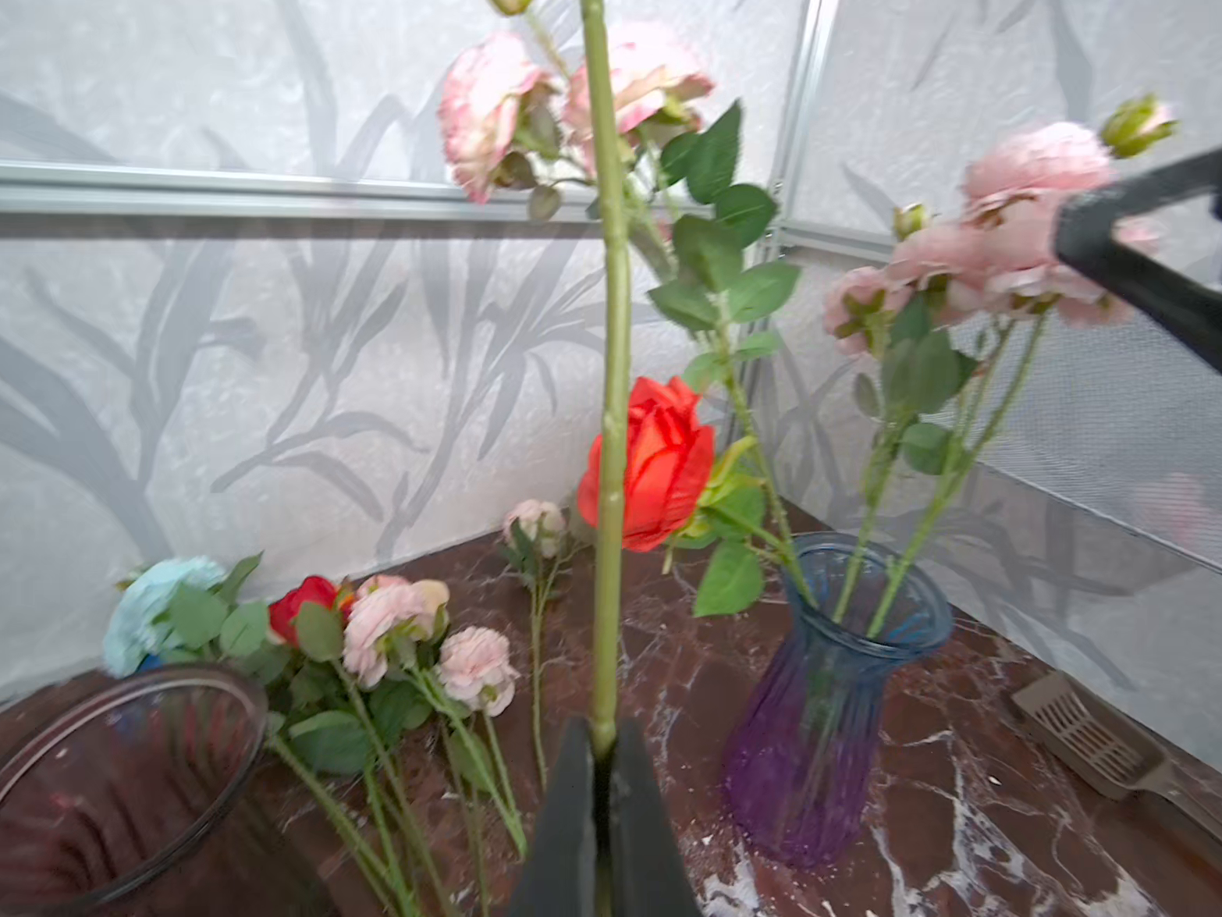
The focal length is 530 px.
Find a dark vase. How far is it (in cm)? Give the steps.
Position in the image: (799, 752)
Opposite edges: (780, 860), (885, 548)
Apparent size = sqrt((885 - 780)^2 + (860 - 548)^2) = 329 px
Physical size: about 23.3 cm
Distance = focal length * physical size / apparent size = 530 * 23.3 / 329 = 37.5 cm
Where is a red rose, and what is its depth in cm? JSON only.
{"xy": [315, 590], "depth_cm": 46.1}
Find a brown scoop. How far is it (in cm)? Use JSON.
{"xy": [1111, 752], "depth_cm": 49.4}
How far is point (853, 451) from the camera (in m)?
0.793
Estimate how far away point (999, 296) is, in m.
0.316
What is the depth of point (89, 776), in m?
0.231
